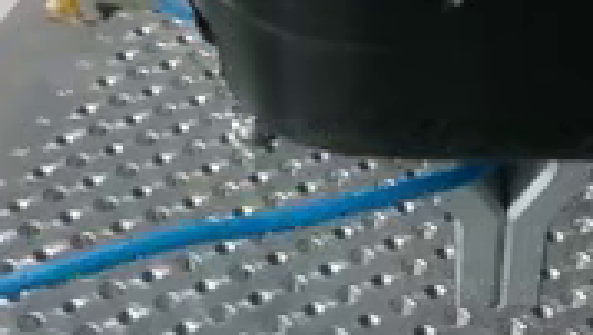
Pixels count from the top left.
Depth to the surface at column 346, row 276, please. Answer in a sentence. The photo places the surface at column 346, row 276 at a depth of 36.9 centimetres.
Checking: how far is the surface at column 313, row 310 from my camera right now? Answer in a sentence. Seen from the camera, the surface at column 313, row 310 lies at a depth of 36.0 centimetres.
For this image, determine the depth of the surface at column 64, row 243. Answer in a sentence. Seen from the camera, the surface at column 64, row 243 lies at a depth of 38.2 centimetres.
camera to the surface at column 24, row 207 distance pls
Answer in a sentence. From where the picture was taken, the surface at column 24, row 207 is about 39.7 centimetres away.
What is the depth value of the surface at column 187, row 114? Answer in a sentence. Measured from the camera, the surface at column 187, row 114 is 43.9 centimetres away.
